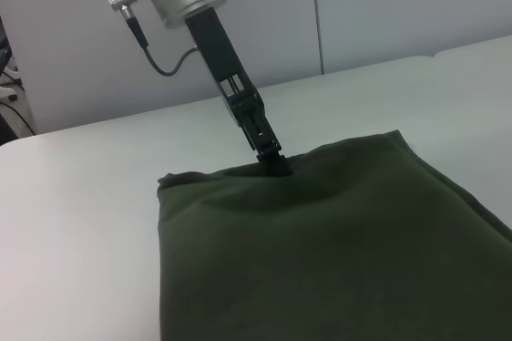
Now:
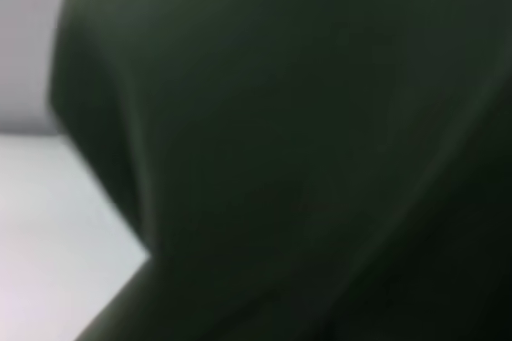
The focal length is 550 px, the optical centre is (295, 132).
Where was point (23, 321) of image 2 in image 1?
[134, 277]
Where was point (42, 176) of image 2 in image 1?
[136, 157]
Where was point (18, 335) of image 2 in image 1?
[132, 288]
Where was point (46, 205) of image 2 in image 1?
[142, 181]
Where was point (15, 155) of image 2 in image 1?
[114, 143]
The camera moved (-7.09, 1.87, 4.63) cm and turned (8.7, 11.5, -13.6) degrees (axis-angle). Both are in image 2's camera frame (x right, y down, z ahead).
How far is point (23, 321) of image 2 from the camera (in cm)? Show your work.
Match in image 1: (134, 277)
Lens distortion: small
With the camera's turn undone = (134, 277) rotated by (-8.7, -11.5, 13.6) degrees = (-53, 325)
Parallax in x = -53 - 23 = -76 px
Pixels from centre = -53 - 295 = -348 px
Depth = (focal length * move right - pixels from centre * move ahead) / parallax = (550 * (-7.09) - (-348) * 4.63) / (-76) = (-3899.5 - (-1611.24)) / (-76) = -2288.26 / (-76) = 30.1 cm
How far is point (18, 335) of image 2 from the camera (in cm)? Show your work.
Match in image 1: (132, 288)
Lens distortion: small
With the camera's turn undone = (132, 288) rotated by (-8.7, -11.5, 13.6) degrees = (-59, 338)
Parallax in x = -59 - 18 = -77 px
Pixels from centre = -59 - 295 = -354 px
Depth = (focal length * move right - pixels from centre * move ahead) / parallax = (550 * (-7.09) - (-354) * 4.63) / (-77) = (-3899.5 - (-1639.02)) / (-77) = -2260.48 / (-77) = 29.4 cm
